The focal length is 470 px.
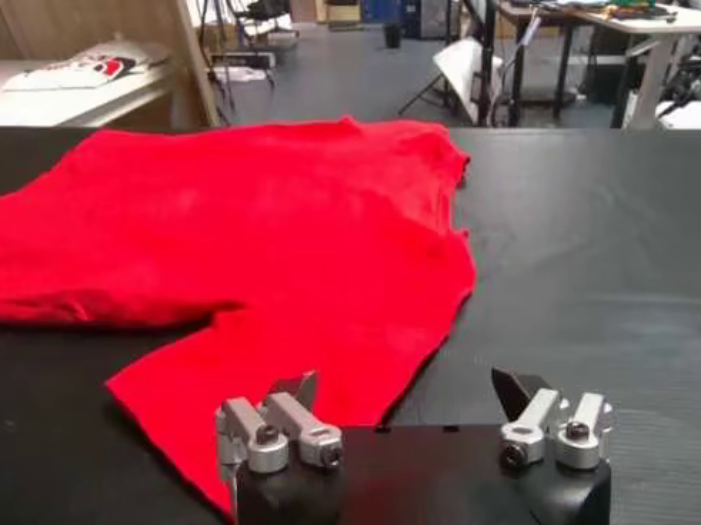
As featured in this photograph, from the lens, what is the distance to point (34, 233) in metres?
0.45

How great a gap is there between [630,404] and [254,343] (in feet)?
0.76

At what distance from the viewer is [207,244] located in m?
0.43

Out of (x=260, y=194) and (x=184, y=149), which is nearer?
(x=260, y=194)

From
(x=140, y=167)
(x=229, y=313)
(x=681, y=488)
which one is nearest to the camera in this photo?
(x=681, y=488)

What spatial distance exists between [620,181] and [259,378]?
1.390ft

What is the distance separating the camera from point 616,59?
3.28 metres

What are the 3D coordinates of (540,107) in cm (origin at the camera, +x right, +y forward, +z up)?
(135.6, 327.1, 110.5)

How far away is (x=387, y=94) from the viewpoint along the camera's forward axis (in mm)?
3860

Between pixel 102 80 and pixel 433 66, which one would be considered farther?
pixel 433 66

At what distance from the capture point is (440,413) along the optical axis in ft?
0.86

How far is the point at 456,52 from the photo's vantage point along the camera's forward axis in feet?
10.16

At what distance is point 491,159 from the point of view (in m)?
0.55

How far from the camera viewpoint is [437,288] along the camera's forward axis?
1.149ft

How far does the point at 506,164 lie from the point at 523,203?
3.70 inches

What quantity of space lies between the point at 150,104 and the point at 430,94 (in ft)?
9.25

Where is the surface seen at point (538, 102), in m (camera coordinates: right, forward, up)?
(1.351, 3.283, 1.150)

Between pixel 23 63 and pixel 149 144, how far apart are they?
97.4cm

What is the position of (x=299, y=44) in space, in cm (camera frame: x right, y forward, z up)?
(-63.3, 596.0, 272.1)

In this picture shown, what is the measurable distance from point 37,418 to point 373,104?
143.17 inches

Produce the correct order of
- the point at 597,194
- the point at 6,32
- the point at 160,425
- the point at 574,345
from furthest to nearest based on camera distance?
the point at 6,32 > the point at 597,194 > the point at 574,345 > the point at 160,425

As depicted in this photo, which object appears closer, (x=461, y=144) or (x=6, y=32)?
(x=461, y=144)

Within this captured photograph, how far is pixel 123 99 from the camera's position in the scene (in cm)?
104.5
